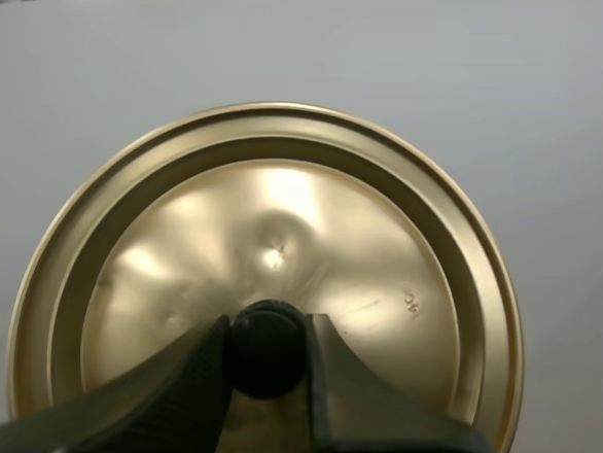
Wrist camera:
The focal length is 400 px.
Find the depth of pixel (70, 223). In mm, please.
Roughly 148 mm from the viewpoint.

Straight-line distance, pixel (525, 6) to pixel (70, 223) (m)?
Close to 0.499 m.

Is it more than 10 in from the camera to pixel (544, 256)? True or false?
True

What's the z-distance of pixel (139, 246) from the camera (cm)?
Estimated at 15.4 cm.

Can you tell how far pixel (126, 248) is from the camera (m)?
Roughly 0.155 m from the viewpoint.

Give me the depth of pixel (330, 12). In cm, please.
It's roughly 43.4 cm from the lens.

